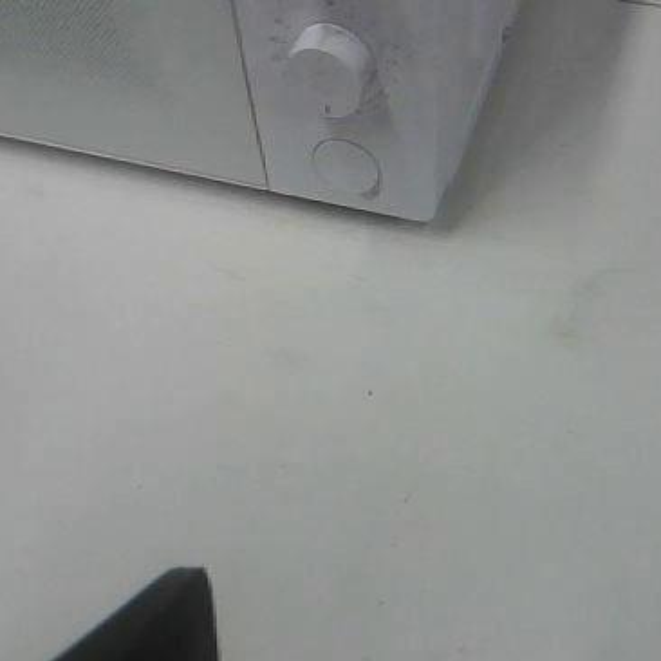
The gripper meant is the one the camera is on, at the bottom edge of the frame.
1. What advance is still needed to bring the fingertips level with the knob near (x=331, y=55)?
About 12.2in
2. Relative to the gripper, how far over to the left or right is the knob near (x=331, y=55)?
Left 1.7in
